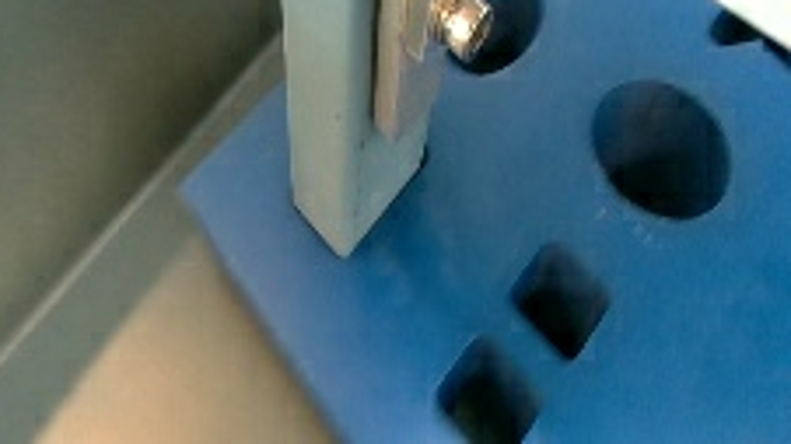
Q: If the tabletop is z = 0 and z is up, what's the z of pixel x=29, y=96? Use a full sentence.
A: Measured up from the tabletop, pixel x=29, y=96 is at 0.055 metres.
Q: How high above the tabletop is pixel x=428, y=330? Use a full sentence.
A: Pixel x=428, y=330 is 0.049 metres above the tabletop.
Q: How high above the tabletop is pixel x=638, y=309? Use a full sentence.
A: Relative to the tabletop, the height of pixel x=638, y=309 is 0.049 metres.
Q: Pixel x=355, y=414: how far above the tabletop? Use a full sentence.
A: Relative to the tabletop, the height of pixel x=355, y=414 is 0.049 metres.
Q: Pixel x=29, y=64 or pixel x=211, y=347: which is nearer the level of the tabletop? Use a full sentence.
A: Of pixel x=29, y=64 and pixel x=211, y=347, pixel x=211, y=347 is lower.
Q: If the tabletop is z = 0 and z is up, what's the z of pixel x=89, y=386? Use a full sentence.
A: Relative to the tabletop, the height of pixel x=89, y=386 is 0.000 metres.
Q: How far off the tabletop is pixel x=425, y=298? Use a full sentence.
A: Relative to the tabletop, the height of pixel x=425, y=298 is 0.049 metres.
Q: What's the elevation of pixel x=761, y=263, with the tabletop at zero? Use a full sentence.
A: Relative to the tabletop, the height of pixel x=761, y=263 is 0.049 metres.
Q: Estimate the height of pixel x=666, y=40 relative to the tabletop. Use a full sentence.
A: Pixel x=666, y=40 is 0.049 metres above the tabletop.
